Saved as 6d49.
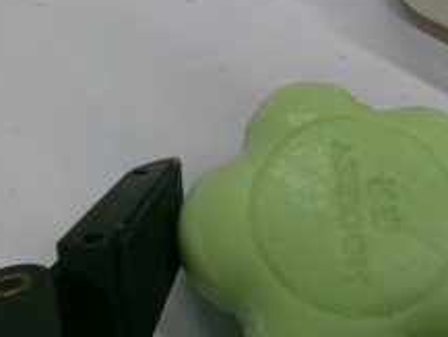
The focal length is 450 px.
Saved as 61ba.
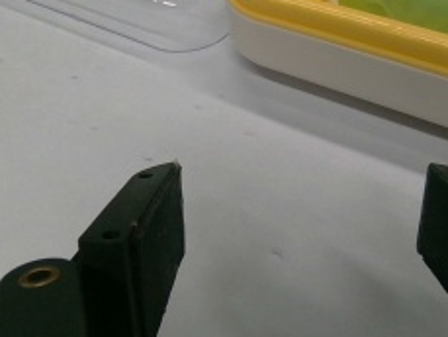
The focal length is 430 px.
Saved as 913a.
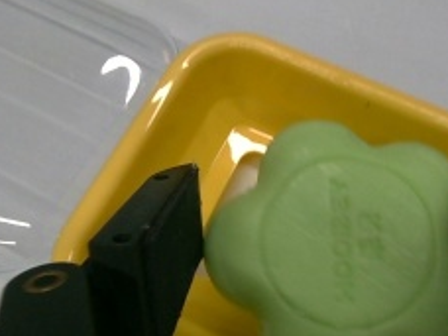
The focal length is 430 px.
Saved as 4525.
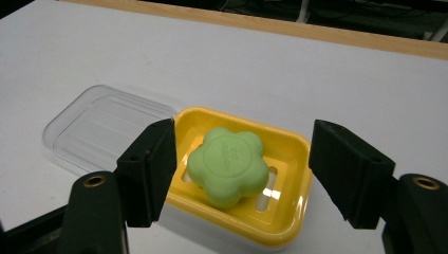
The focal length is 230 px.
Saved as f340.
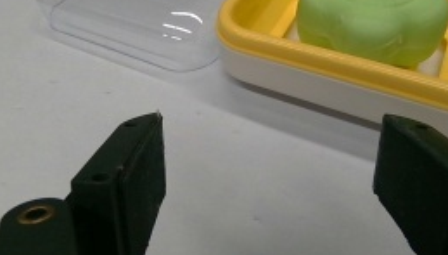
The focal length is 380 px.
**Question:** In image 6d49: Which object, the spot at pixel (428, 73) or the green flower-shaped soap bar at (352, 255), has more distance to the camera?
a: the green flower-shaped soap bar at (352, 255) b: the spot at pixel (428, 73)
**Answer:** b

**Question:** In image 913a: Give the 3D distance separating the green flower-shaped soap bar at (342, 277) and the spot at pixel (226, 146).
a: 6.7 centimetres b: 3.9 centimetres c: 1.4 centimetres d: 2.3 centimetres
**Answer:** a

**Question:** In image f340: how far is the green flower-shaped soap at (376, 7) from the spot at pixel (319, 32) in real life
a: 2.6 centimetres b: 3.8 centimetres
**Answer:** a

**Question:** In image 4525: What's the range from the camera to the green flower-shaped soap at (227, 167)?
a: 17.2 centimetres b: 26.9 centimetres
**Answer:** a

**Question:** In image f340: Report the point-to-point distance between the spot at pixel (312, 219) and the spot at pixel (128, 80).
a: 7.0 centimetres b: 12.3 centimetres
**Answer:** b

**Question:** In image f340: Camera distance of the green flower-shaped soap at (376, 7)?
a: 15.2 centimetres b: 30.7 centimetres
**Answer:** a

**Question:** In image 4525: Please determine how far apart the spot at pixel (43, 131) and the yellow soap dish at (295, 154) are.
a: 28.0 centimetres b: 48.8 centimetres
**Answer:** a

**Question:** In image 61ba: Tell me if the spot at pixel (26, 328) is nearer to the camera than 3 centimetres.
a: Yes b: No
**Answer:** b

